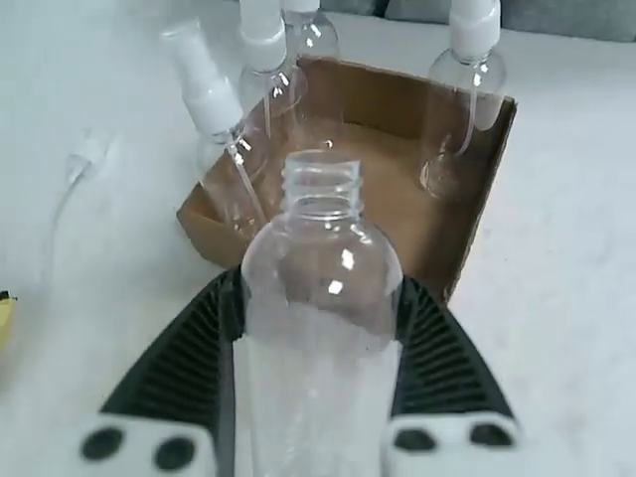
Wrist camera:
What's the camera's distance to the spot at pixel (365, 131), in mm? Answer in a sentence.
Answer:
The camera is separated from the spot at pixel (365, 131) by 342 mm.
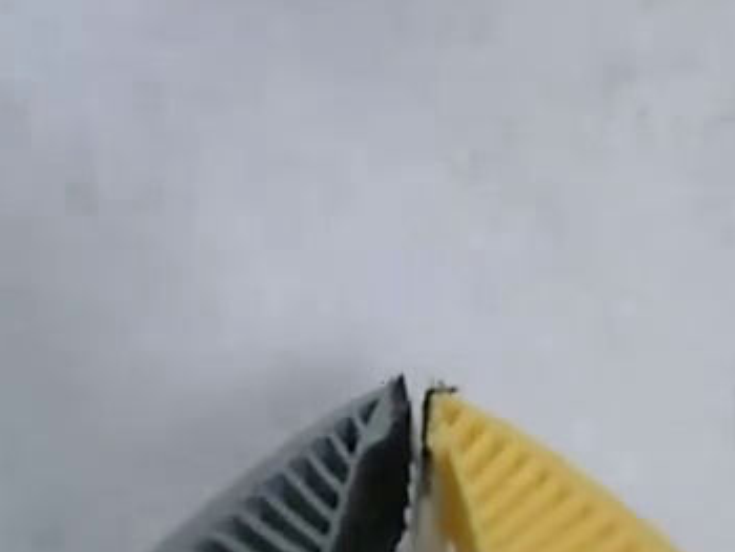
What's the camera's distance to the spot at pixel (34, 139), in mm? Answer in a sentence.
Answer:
The camera is separated from the spot at pixel (34, 139) by 192 mm.
